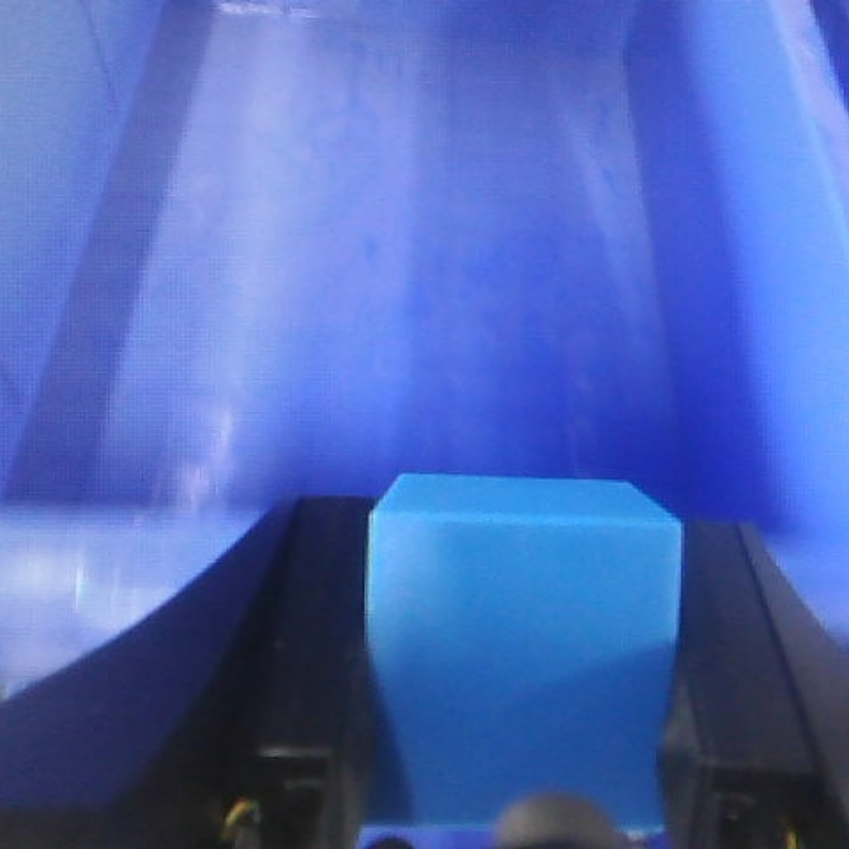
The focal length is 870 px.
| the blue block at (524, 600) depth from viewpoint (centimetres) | 9.1 |
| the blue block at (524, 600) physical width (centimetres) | 3.1 |
